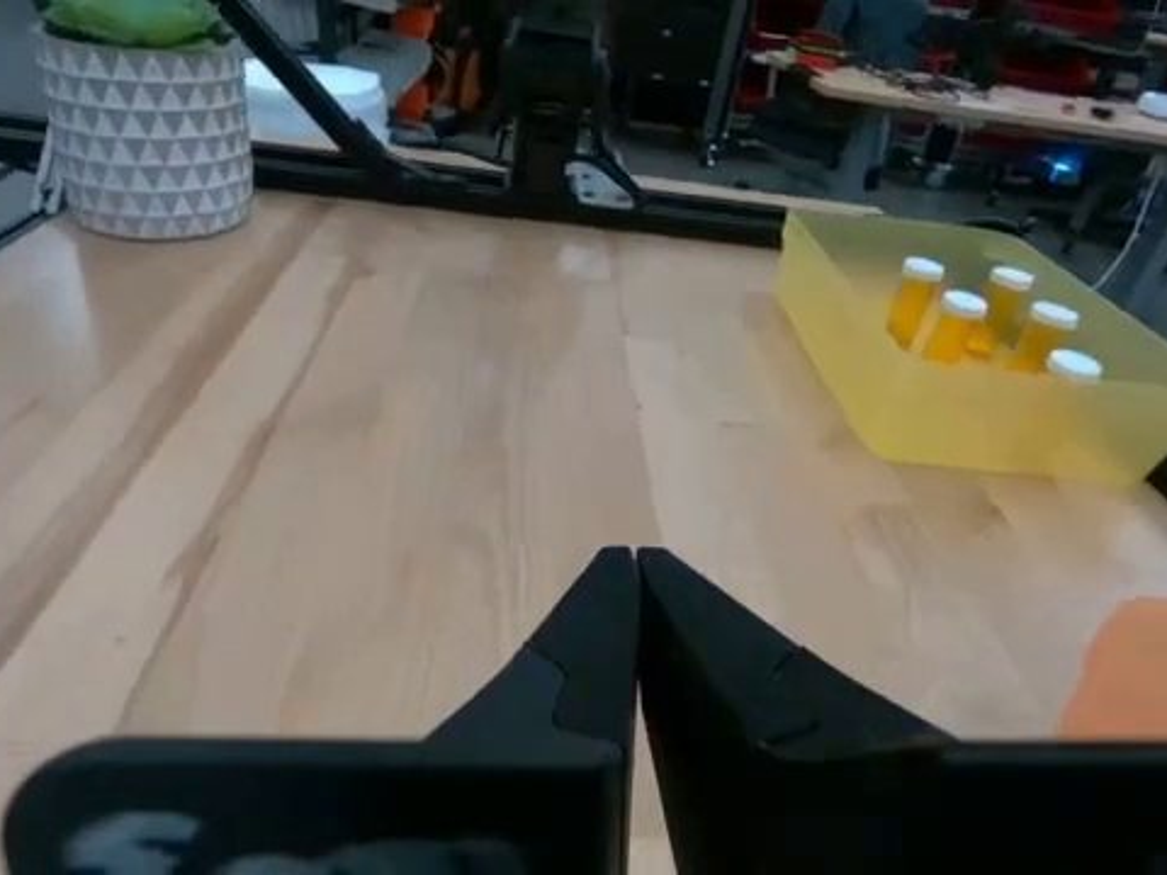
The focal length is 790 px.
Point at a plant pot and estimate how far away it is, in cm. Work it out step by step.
Position in the image: (149, 110)
Edge pixels: (144, 49), (144, 236)
Size in the image = 236 - 49 = 187 px
Physical size ≈ 12.0 cm
Distance = focal length · physical size / size in the image = 790 · 12.0 / 187 = 50.7 cm
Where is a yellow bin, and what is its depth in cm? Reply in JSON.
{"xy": [981, 416], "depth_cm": 41.6}
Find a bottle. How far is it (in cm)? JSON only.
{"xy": [922, 271], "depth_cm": 52.4}
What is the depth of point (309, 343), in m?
0.466
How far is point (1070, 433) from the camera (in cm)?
42.2
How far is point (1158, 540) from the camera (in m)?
0.405
